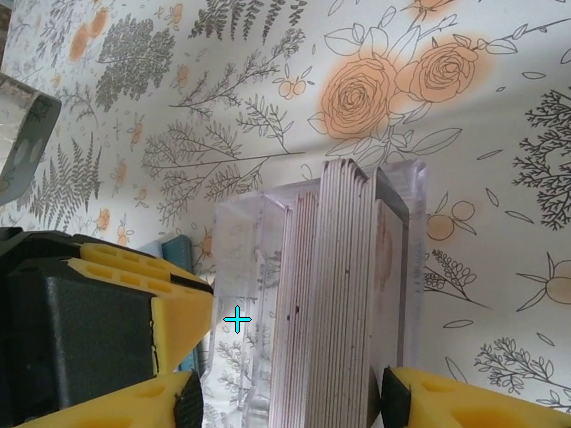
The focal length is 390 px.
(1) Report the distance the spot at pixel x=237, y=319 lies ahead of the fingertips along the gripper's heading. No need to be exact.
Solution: 110 millimeters.
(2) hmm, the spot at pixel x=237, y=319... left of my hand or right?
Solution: Left.
